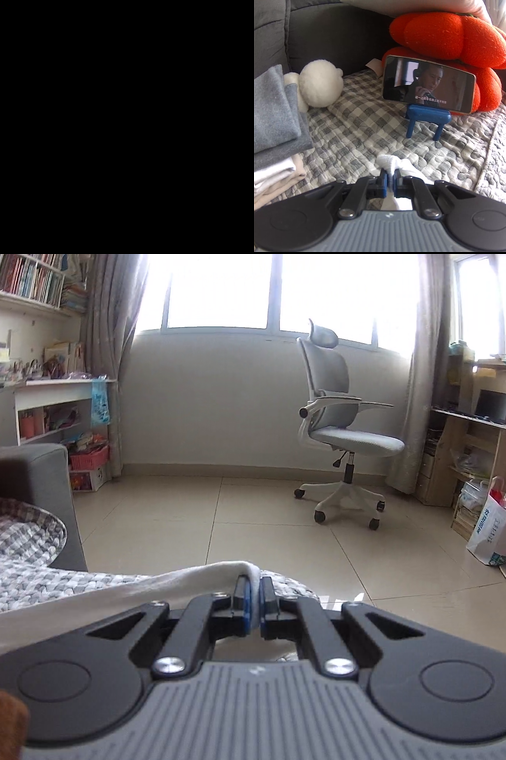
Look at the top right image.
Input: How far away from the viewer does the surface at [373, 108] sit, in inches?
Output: 11.4 in
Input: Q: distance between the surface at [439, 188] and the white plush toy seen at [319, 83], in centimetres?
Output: 27.8 cm
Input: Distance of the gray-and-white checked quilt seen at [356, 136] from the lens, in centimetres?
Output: 26.4 cm
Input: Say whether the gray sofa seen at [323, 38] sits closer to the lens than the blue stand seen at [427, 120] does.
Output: no
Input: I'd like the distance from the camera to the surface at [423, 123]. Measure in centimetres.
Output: 27.3 cm
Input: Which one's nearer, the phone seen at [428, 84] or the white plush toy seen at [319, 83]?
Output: the phone
